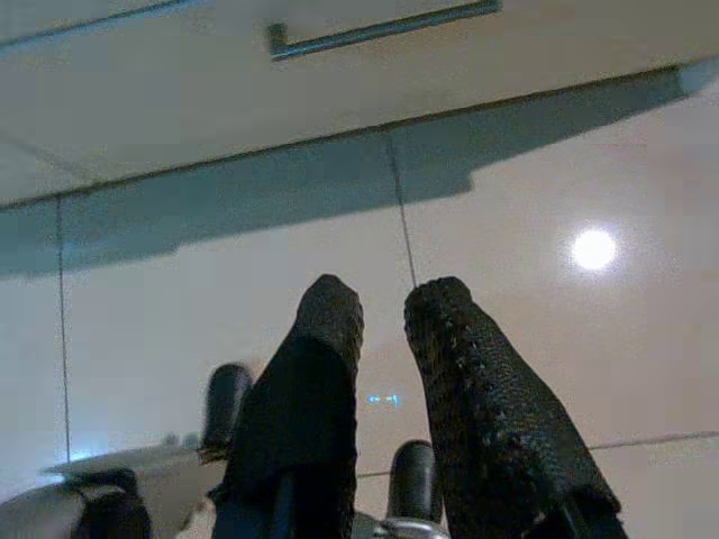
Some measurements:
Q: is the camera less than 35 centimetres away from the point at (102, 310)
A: no
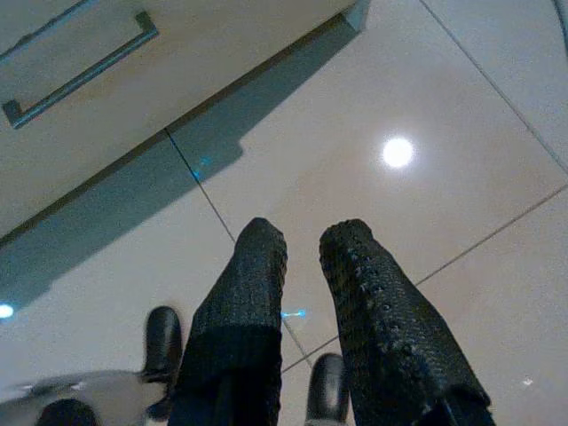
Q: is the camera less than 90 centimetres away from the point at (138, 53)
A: yes
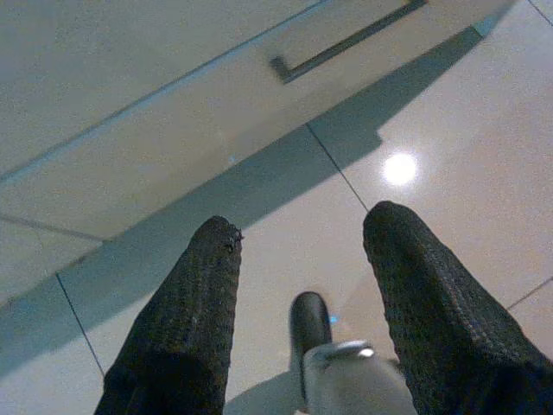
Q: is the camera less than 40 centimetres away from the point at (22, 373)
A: no
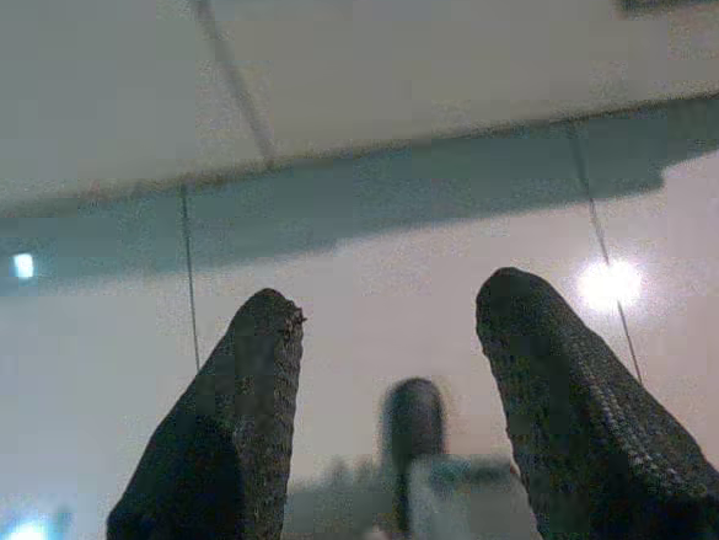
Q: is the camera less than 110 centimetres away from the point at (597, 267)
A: yes
